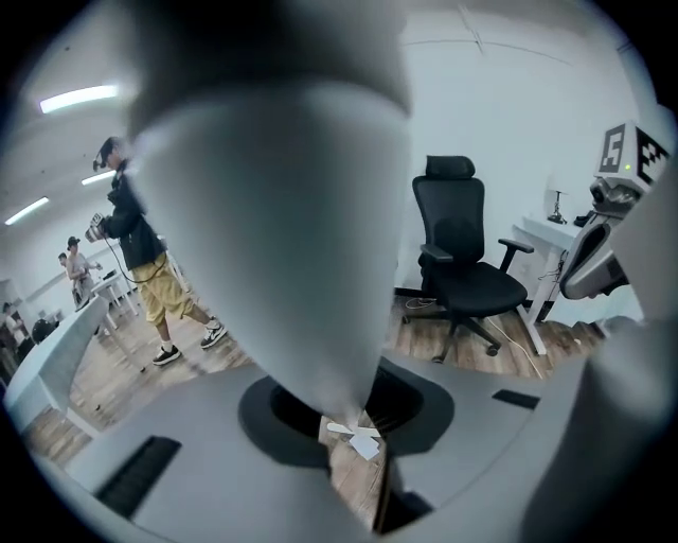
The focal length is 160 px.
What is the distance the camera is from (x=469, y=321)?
0.848m

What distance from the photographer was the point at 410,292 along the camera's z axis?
1.413 metres

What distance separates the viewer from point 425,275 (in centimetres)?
81.5

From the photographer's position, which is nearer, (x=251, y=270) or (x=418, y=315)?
(x=251, y=270)

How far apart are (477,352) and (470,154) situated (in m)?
1.313

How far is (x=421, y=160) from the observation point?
945 mm

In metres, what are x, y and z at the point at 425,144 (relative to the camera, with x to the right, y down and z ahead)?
(0.591, -0.888, 0.879)

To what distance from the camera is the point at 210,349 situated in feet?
3.405

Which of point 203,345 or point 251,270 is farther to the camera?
point 203,345

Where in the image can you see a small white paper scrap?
[364,444]

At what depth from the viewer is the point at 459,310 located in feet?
1.954

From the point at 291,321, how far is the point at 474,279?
39.92 inches

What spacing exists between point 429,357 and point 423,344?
0.366ft

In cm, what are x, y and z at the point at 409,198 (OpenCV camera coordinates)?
(51.8, -54.7, 110.6)

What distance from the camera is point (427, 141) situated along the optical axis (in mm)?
862

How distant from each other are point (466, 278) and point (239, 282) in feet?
3.328

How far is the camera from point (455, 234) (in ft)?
2.928

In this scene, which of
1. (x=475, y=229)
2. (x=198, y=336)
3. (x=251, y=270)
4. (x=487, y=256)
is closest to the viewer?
(x=251, y=270)
